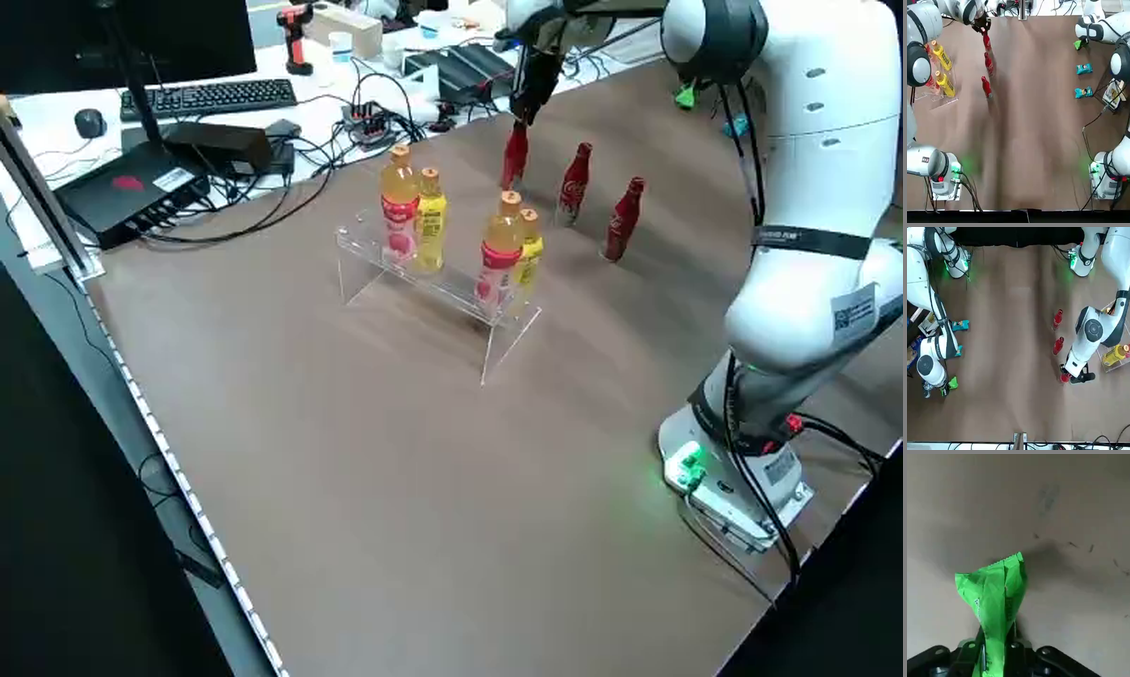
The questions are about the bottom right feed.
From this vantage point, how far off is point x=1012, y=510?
Roughly 18.7 cm from the viewpoint.
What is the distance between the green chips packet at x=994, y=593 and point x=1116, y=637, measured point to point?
Estimated: 13.4 cm.
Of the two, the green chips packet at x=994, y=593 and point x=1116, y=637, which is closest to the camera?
The green chips packet at x=994, y=593 is nearer the lens.
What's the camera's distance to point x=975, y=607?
It's about 13.0 cm away.
